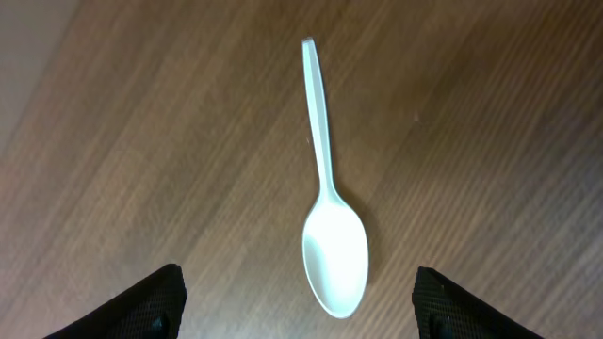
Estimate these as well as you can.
Left or right: where is the white spoon relative to the jaws?
right
Estimate depth: the white spoon. Answer in millimeters.
172 mm
